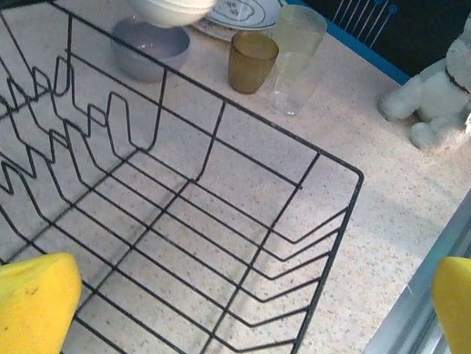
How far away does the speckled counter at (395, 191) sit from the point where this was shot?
approximately 51.4 cm
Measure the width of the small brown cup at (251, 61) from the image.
approximately 7.0 cm
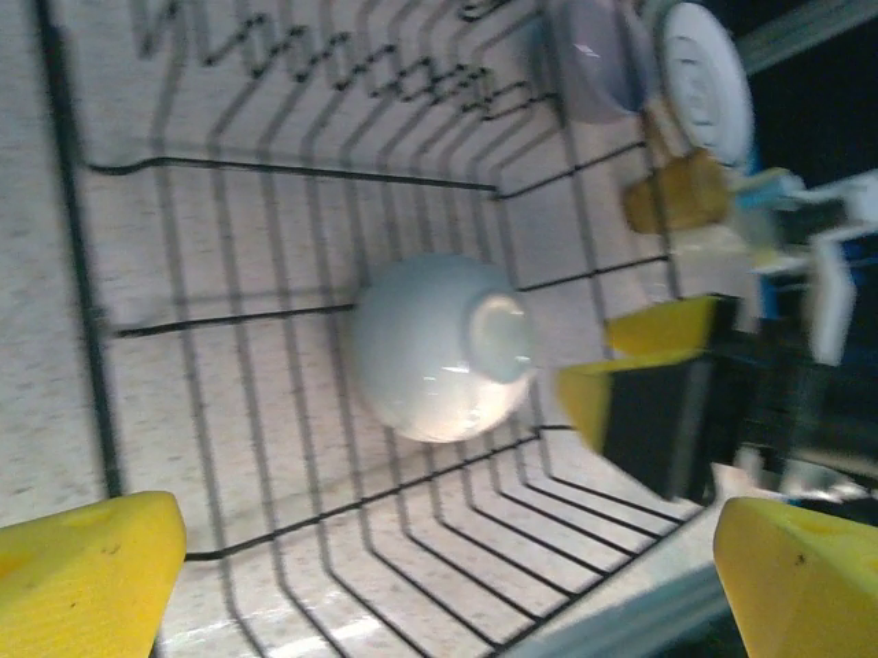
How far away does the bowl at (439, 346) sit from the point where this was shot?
approximately 27.0 cm
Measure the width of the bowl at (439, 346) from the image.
approximately 10.1 cm
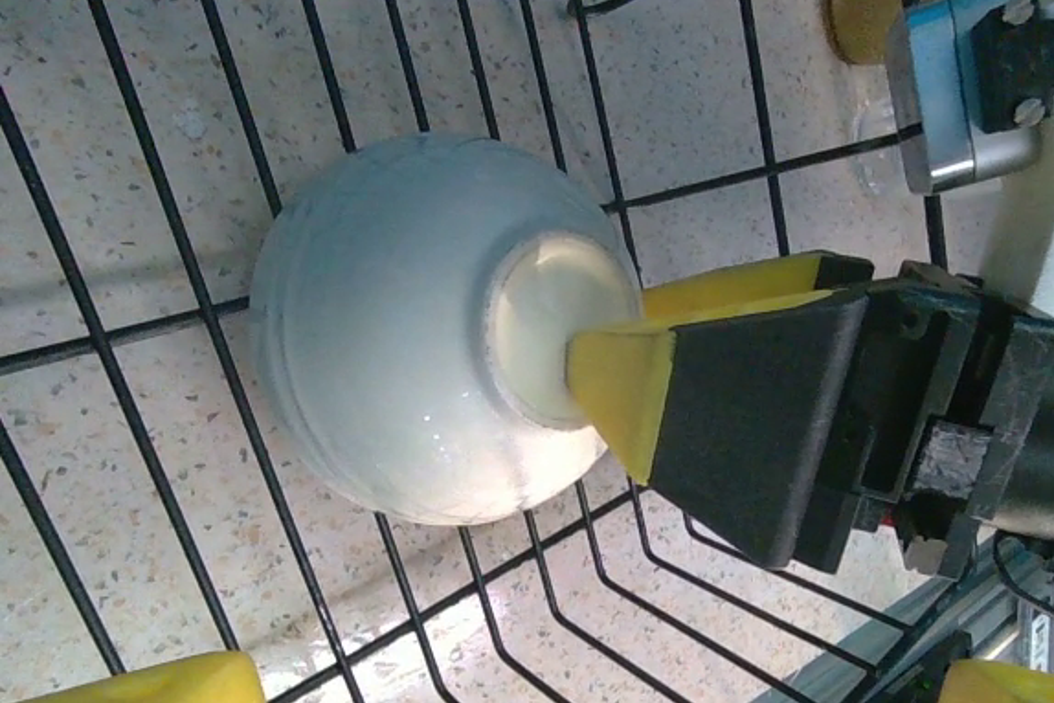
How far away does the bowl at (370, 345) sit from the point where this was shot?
approximately 16.4 cm
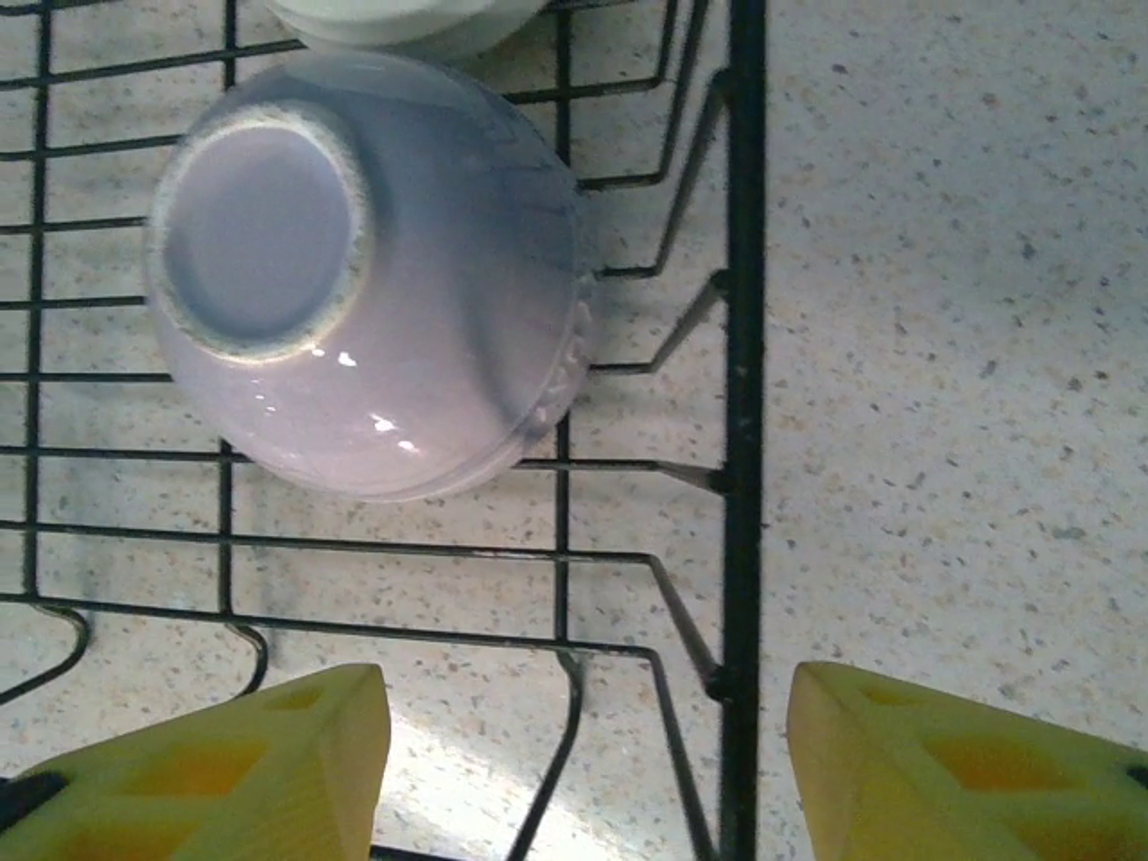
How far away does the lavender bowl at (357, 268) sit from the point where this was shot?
approximately 13.2 cm
